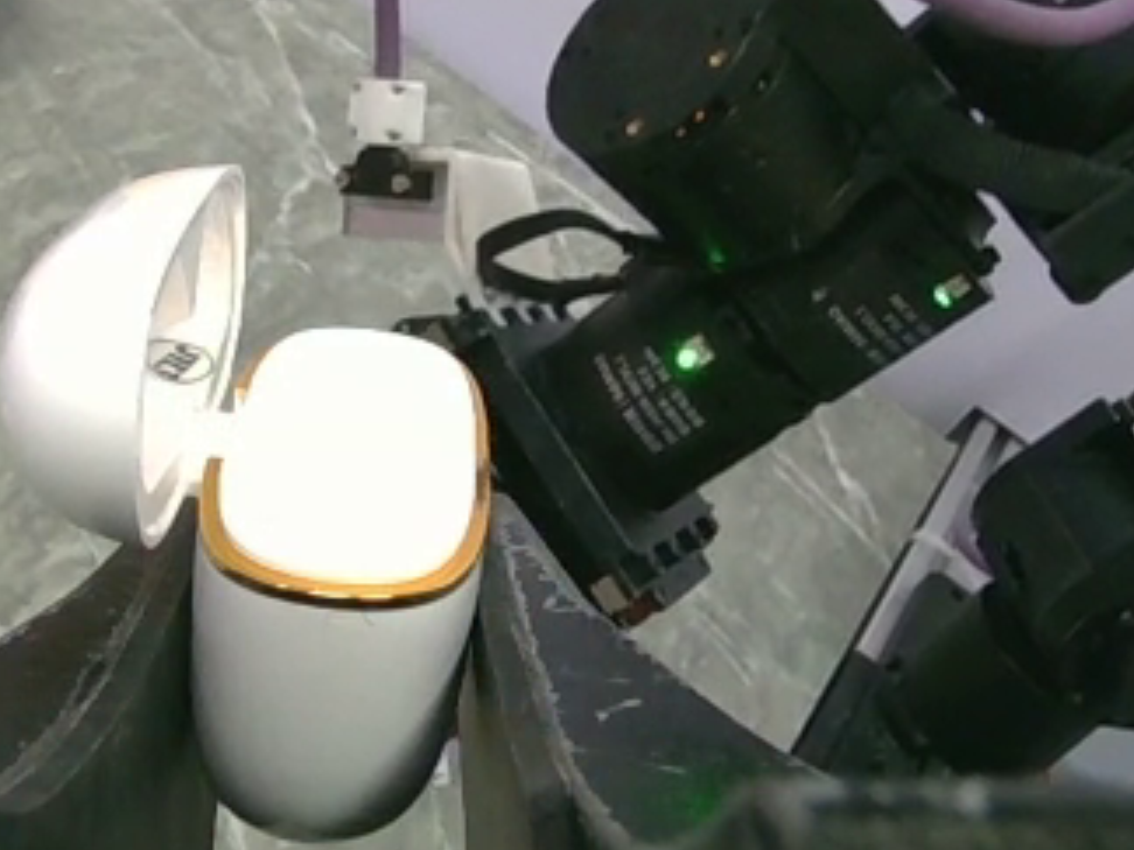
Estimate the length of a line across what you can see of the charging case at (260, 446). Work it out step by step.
Physical size ~ 5.2 cm
Opposite edges: (110, 198), (439, 743)
Size in pixels = sqrt((439 - 110)**2 + (743 - 198)**2) = 637 px
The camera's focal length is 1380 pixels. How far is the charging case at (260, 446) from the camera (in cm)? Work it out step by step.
Distance = focal length * physical size / size in pixels = 1380 * 5.2 / 637 = 11.3 cm
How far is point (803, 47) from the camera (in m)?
0.283
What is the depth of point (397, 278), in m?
0.628
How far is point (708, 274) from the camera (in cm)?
33.1
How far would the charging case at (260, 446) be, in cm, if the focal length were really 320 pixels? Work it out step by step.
Distance = focal length * physical size / size in pixels = 320 * 5.2 / 637 = 2.6 cm
